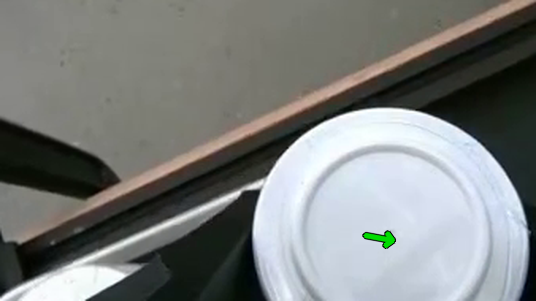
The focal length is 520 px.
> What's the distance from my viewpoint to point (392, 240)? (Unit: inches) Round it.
3
